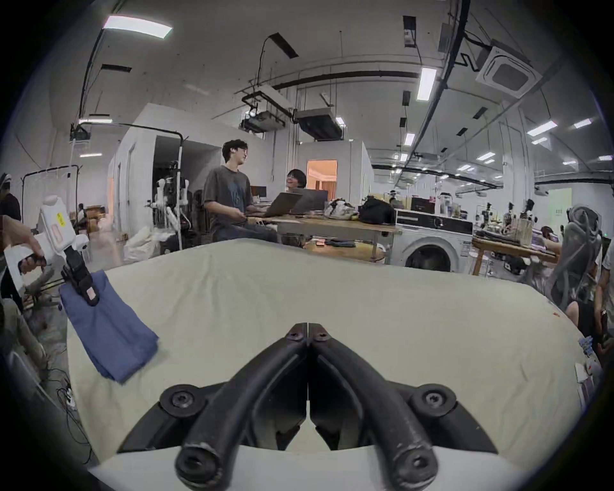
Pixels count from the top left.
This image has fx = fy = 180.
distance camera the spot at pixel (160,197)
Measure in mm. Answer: Around 2075 millimeters.
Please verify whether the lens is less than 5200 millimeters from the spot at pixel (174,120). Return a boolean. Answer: True
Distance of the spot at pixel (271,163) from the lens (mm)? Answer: Around 5870 millimeters.
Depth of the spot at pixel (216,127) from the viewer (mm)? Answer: Around 3810 millimeters.
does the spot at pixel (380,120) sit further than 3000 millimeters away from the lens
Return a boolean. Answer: True
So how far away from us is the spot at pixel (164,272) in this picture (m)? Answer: Around 0.554 meters.
